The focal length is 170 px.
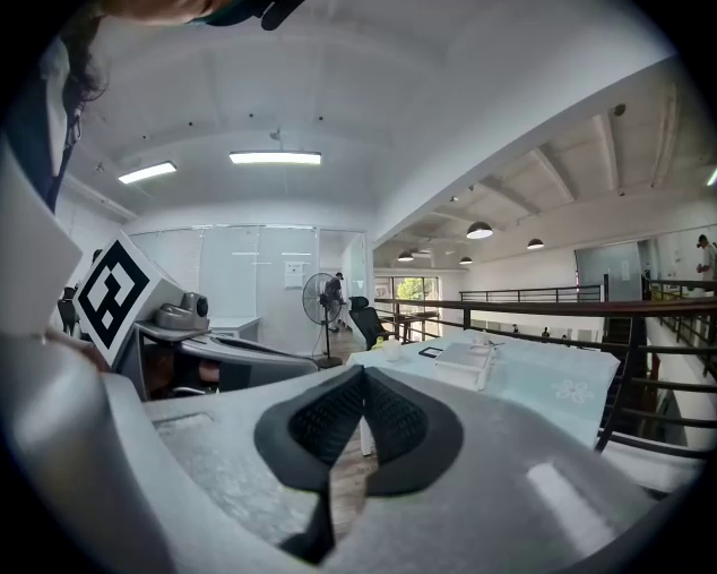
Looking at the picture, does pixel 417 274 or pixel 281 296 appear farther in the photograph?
pixel 417 274

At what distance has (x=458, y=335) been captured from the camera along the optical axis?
3.892ft

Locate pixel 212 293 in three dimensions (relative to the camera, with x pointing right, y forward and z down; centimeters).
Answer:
(-278.1, 267.8, 14.6)

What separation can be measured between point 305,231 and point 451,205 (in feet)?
14.30

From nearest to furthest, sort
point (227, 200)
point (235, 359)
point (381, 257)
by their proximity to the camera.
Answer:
point (235, 359) → point (227, 200) → point (381, 257)

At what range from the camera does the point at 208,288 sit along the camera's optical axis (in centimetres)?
266.2

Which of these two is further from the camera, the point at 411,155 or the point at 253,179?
the point at 253,179

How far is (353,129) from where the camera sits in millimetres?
2214

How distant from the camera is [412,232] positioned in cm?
610.2

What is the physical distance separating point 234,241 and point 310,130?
8.005 ft

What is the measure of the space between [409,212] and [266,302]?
9.574ft

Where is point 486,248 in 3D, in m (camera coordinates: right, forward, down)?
(5.024, 5.650, -1.482)

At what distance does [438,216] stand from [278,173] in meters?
4.89

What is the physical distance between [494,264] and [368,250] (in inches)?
206.72

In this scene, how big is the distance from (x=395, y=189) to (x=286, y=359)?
3185 millimetres

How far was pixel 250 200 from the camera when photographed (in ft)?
9.51

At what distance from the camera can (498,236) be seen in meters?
5.12

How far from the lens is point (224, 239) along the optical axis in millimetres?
2782

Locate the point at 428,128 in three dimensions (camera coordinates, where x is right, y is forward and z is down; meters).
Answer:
(0.928, 1.677, -2.120)

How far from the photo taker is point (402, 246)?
6.28 metres

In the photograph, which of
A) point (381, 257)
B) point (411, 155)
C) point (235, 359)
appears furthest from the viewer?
point (381, 257)

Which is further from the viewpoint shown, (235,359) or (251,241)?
(251,241)

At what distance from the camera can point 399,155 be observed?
7.899 ft
